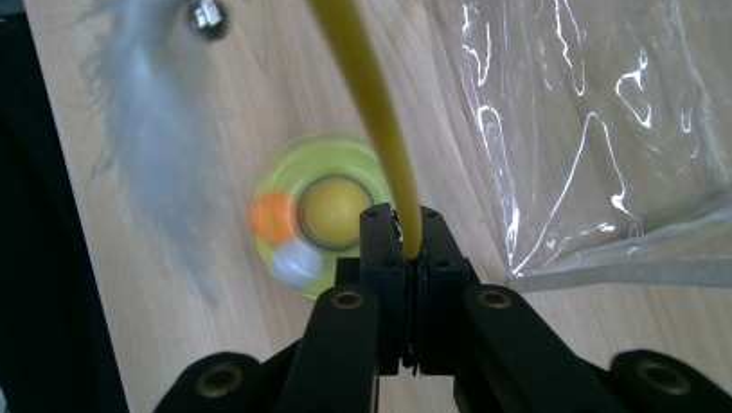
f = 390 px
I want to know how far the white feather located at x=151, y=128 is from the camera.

23.9 cm.

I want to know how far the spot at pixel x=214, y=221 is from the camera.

23.8 cm.

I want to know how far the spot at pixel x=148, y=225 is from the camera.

23.3 cm.

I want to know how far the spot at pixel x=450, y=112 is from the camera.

26.8 cm.

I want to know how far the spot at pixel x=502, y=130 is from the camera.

27.2 cm.

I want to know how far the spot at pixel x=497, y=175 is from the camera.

26.8 cm.

